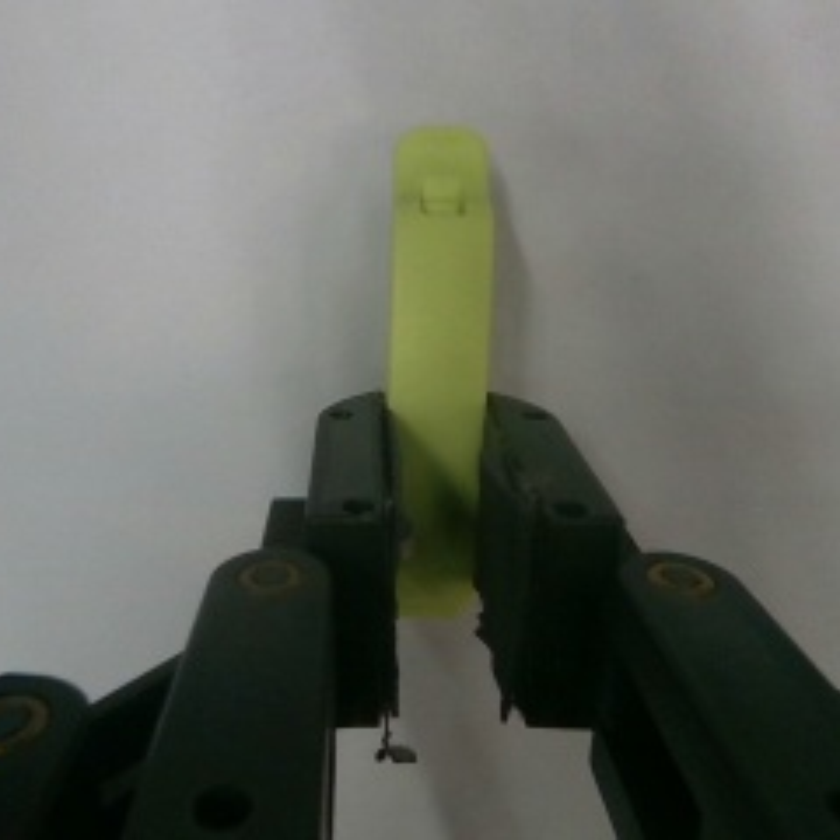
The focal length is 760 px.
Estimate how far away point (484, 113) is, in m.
0.12
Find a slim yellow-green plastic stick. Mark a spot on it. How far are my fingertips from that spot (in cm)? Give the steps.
Where the fingertips would meet: pixel (416, 463), depth ≈ 11.2 cm
Slim yellow-green plastic stick: pixel (442, 162), depth ≈ 8.6 cm
Ahead = object depth - fingertip depth = 8.6 - 11.2 = -2.6 cm
Right of the fingertips ≈ 0.1 cm
Down from the fingertips ≈ -3.5 cm
Total distance = sqrt(ahead^2 + right^2 + down^2) = sqrt((-2.6)^2 + 0.1^2 + (-3.5)^2) = 4.4 cm
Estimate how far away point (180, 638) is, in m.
0.12
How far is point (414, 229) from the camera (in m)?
0.08
